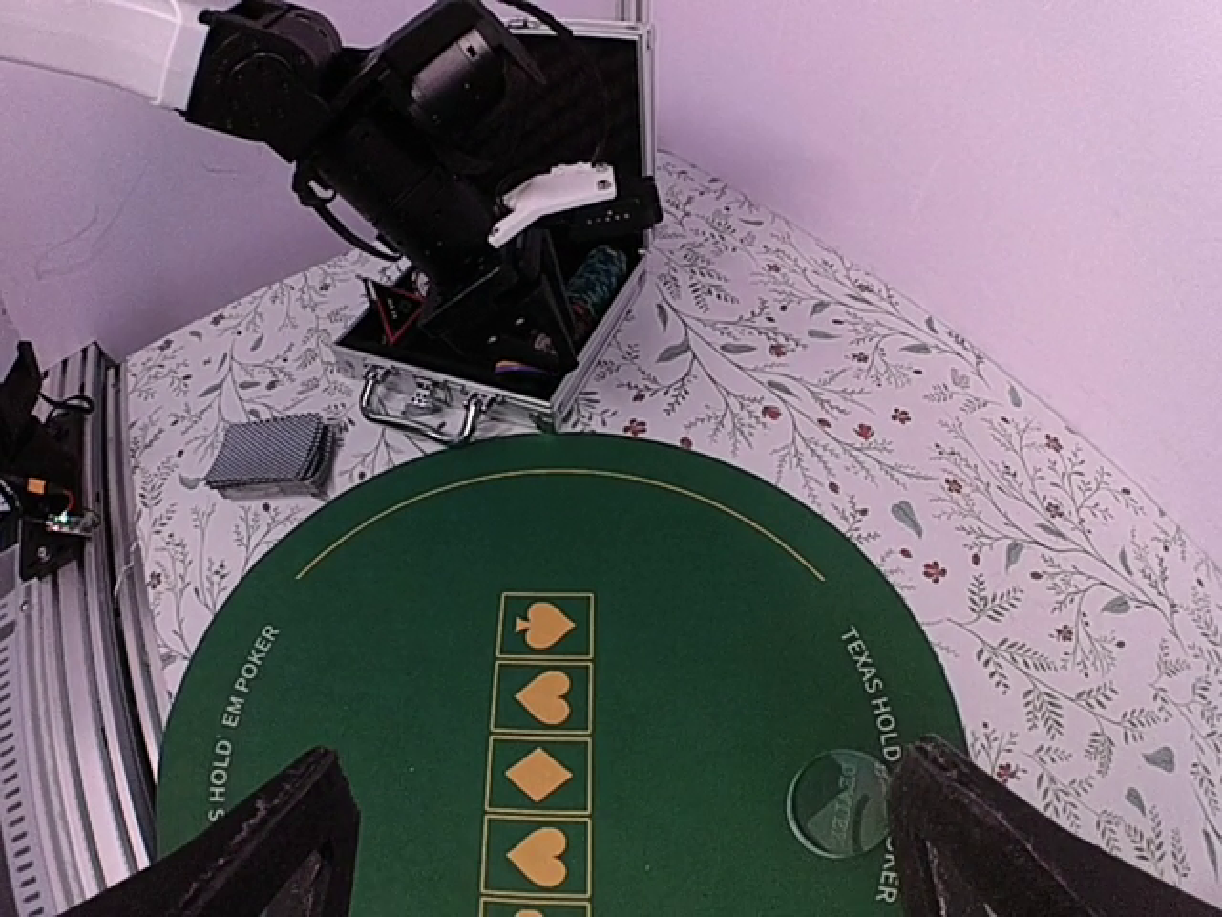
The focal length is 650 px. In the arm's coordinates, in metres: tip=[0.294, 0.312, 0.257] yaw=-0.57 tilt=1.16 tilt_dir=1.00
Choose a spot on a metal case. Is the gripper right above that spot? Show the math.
Metal case: at (443, 409)
Where the gripper would land: (625, 884)
Gap right in the picture ≈ -0.132 m
Gap up in the picture ≈ 0.330 m
Picture right, in the arm's axes = (cos(yaw), sin(yaw)) = (cos(-0.57), sin(-0.57)) = (0.842, -0.540)
Picture up, in the arm's axes = (-sin(yaw), cos(yaw)) = (0.540, 0.842)
Move = gap right × picture right + gap up × picture up = -0.132 × (0.842, -0.540) + 0.330 × (0.540, 0.842) = (0.067, 0.349) m
New position = tip + move = (0.294, 0.312) + (0.067, 0.349) = (0.361, 0.661) m
Distance to move = √(0.067² + 0.349²) = 0.355 m
Lined up (within 0.02 m)? 0.355 ≥ 0.02, so no
